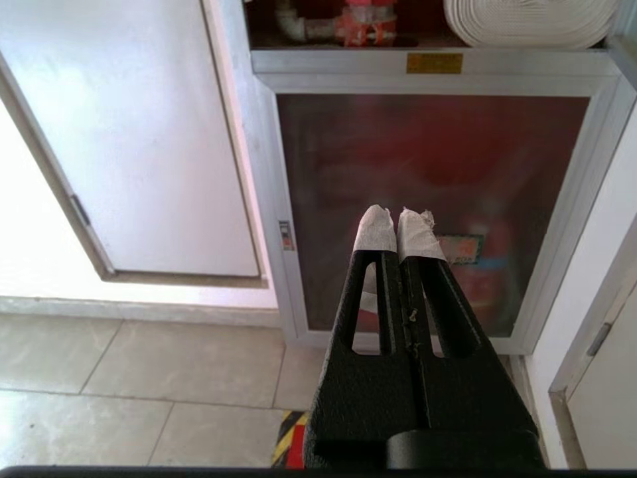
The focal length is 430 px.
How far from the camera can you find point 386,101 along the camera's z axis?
0.762 meters

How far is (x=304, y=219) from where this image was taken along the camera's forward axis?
3.172 ft

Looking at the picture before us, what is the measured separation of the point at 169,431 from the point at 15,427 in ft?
1.512

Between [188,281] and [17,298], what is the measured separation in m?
0.660

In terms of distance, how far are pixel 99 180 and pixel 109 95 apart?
27.5 centimetres

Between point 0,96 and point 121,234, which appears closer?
point 0,96

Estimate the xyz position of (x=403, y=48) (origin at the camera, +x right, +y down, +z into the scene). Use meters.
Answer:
(0.142, -0.320, 0.710)

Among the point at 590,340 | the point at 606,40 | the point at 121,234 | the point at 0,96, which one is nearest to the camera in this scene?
the point at 606,40

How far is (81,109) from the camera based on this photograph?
112.1 cm

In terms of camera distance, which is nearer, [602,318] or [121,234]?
[602,318]

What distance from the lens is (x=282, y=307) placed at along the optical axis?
1.166 meters

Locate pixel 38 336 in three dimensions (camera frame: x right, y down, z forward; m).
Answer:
(-0.967, 0.338, 1.578)

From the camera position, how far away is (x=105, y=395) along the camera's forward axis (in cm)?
137.3

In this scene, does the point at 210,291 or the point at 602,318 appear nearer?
the point at 602,318

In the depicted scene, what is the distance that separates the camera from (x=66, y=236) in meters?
1.388

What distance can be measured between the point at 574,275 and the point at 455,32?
56.8 centimetres

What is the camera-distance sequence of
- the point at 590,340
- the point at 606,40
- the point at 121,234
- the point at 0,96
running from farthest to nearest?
the point at 121,234 > the point at 0,96 > the point at 590,340 > the point at 606,40

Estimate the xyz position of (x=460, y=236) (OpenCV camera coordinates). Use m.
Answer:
(0.315, -0.007, 0.934)

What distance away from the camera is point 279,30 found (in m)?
0.791

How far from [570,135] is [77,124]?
45.31 inches

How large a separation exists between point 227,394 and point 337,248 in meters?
0.647

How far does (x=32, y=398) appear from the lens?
139.0cm

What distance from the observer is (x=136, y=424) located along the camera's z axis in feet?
4.230
